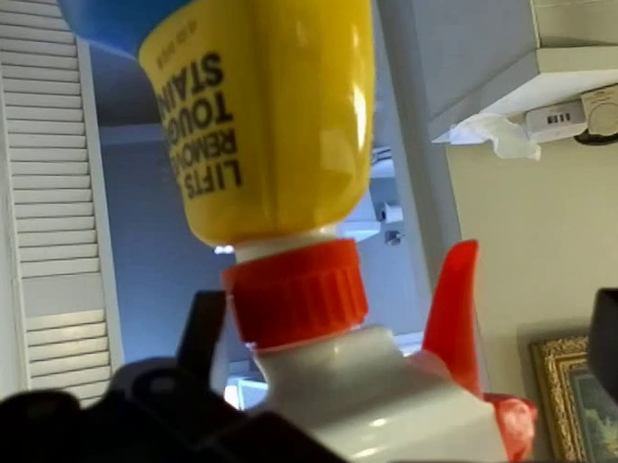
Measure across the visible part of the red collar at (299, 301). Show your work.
Physical size ≈ 2.4 cm
Endpoints: (287, 252), (310, 341)
Apparent size = √((310 − 287)² + (341 − 252)²) = 92 px
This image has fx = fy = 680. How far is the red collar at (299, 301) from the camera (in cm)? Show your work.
Distance from the camera = focal length × physical size / apparent size = 680 × 2.4 / 92 = 17.7 cm
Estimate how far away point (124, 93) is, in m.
2.372
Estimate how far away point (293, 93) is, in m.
0.170
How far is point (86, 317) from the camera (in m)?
1.470
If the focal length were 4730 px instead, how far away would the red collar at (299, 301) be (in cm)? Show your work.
Distance from the camera = focal length × physical size / apparent size = 4730 × 2.4 / 92 = 123.4 cm
